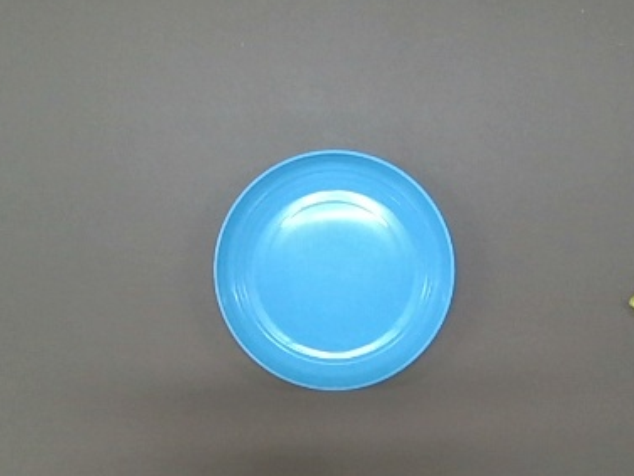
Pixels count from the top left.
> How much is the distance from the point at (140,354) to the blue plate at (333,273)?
around 0.183m
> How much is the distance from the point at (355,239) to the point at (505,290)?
around 0.137m
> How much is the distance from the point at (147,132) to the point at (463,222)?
around 0.280m
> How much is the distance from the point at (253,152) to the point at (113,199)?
around 0.126m
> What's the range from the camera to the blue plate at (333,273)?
around 0.555m
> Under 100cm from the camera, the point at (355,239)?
yes
